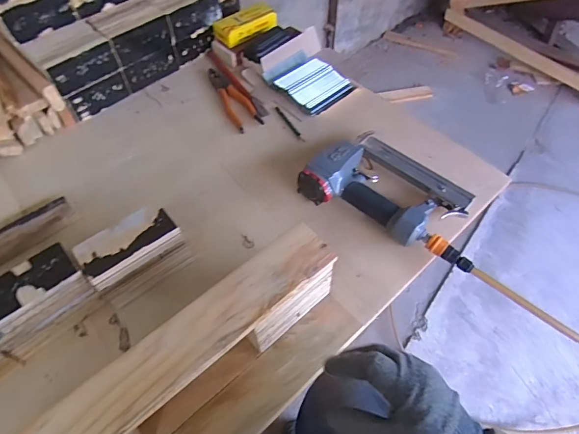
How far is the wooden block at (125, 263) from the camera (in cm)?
52.0
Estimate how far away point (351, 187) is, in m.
0.578
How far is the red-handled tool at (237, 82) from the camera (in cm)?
79.5
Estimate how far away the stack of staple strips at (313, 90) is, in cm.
76.0
